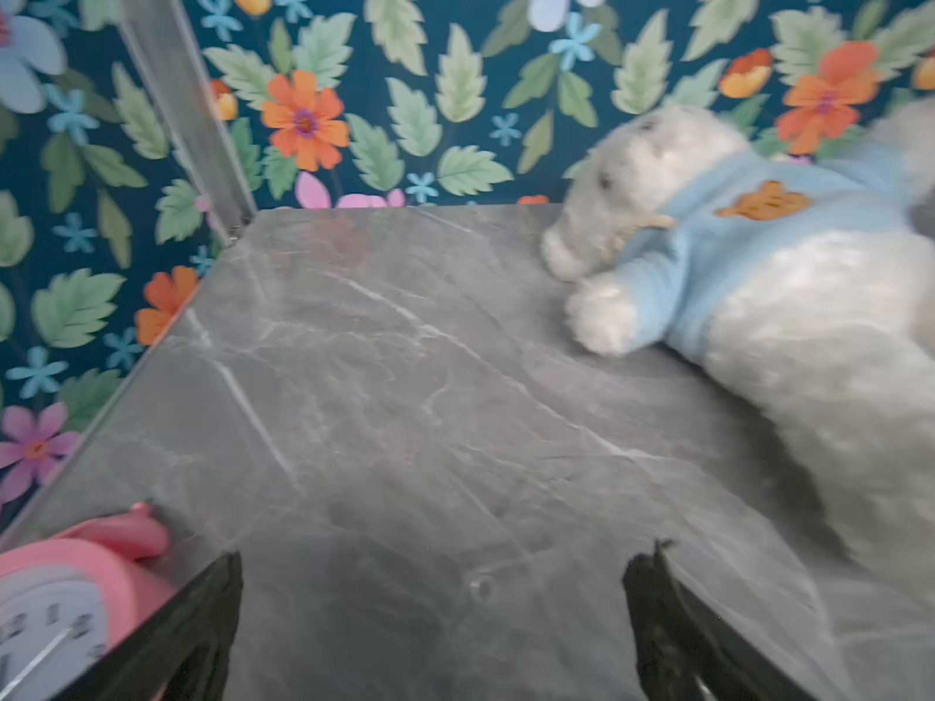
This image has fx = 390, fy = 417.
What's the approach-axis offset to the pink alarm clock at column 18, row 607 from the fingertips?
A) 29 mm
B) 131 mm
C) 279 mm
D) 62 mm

A

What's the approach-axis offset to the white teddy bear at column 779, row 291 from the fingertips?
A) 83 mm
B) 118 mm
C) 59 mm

B

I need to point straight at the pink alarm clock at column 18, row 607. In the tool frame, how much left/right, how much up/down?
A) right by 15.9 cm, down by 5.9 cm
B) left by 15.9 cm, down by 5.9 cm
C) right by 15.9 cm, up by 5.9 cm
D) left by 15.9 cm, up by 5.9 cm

B

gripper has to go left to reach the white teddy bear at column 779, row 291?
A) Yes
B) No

B

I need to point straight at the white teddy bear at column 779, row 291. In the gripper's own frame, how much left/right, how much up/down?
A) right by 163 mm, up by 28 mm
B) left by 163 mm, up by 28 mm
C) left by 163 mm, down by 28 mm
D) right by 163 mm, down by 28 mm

A

